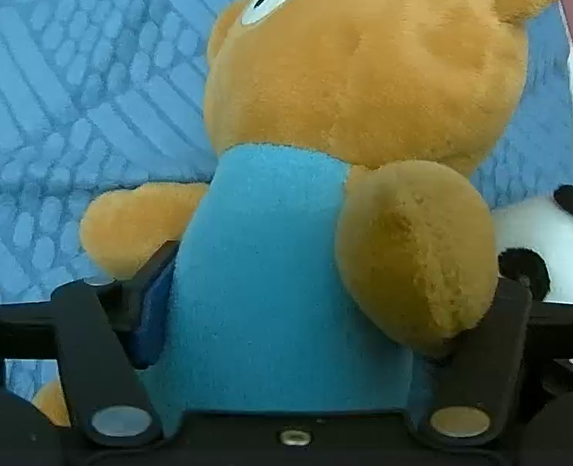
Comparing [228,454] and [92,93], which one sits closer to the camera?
[228,454]

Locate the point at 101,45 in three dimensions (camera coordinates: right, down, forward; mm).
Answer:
(-84, -82, 248)

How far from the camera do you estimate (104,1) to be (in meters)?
0.253

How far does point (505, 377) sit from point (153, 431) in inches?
1.79

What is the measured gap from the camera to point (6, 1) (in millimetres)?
244

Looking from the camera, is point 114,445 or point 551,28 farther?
point 551,28

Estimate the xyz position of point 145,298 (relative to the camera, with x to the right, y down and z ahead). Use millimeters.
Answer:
(-27, 13, 113)

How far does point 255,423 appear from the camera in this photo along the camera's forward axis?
0.229ft

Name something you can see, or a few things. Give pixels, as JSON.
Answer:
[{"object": "panda", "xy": [560, 238]}, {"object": "bear", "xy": [375, 60]}]

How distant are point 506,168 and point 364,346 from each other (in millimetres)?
186

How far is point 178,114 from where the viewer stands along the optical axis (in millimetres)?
244

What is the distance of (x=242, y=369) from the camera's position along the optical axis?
110mm

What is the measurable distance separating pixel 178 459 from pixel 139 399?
0.013 meters

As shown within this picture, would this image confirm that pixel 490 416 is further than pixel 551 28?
No

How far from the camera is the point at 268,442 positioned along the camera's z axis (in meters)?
0.066

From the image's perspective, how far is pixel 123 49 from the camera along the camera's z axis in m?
0.250

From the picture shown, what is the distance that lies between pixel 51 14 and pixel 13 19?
19mm

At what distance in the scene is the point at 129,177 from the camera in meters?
0.227
